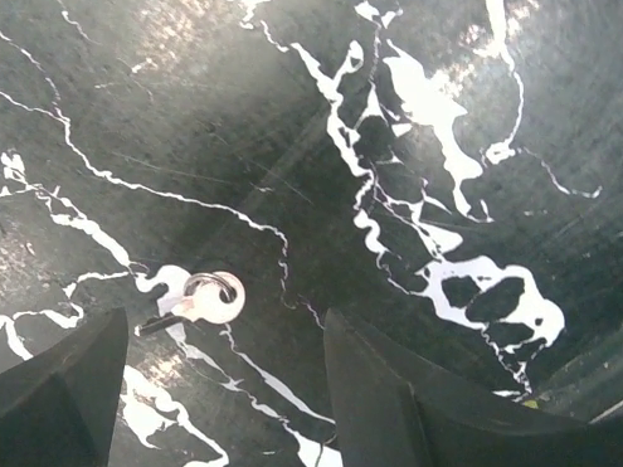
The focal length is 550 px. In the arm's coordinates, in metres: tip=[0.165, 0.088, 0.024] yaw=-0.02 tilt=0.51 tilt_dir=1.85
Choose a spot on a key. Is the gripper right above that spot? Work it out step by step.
Key: pixel (212, 302)
Going straight down, the gripper lands at: (234, 297)
Offset right in the picture ~ -0.007 m
Offset up in the picture ~ -0.002 m
Picture right, in the arm's axes = (cos(yaw), sin(yaw)) = (cos(-0.02), sin(-0.02)) = (1.000, -0.020)
Picture up, in the arm's axes = (-sin(yaw), cos(yaw)) = (0.020, 1.000)
Move = offset right * picture right + offset up * picture up = -0.007 * (1.000, -0.020) + (-0.002) * (0.020, 1.000) = (-0.007, -0.002) m
Target = tip + move = (0.165, 0.088) + (-0.007, -0.002) = (0.158, 0.086) m
Distance to move = sqrt((-0.007)**2 + (-0.002)**2) = 0.007 m
Lined up (within 0.02 m)? 0.007 < 0.02, so yes
